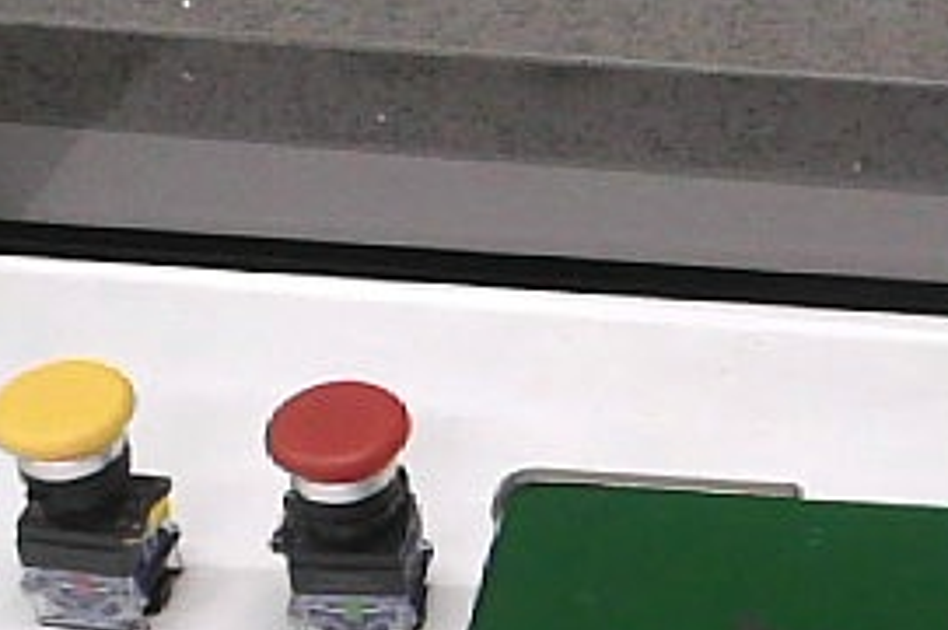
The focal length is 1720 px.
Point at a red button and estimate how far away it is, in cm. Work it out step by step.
Position in the image: (337, 432)
Opposite edges: (267, 432), (407, 432)
Size in pixels = 407 - 267 = 140 px
True size ≈ 3.7 cm
Depth = focal length · true size / size in pixels = 1720 · 3.7 / 140 = 45.5 cm
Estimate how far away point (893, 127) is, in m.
0.589
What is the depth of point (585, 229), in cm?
63.3
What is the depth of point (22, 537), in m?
0.481
